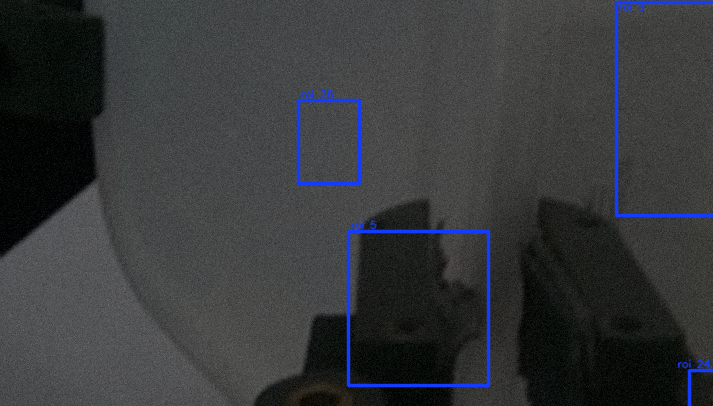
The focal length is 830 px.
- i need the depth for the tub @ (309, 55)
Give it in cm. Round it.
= 15
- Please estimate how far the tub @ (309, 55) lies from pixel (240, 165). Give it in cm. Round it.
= 4
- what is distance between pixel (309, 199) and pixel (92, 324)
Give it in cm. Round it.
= 35
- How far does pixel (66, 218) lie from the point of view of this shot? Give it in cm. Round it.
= 56
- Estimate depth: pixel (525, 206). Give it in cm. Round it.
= 11
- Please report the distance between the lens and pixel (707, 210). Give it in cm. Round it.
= 36
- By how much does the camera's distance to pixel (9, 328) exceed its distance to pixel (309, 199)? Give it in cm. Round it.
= 34
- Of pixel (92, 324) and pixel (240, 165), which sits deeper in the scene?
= pixel (92, 324)
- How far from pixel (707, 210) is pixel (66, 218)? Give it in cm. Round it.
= 40
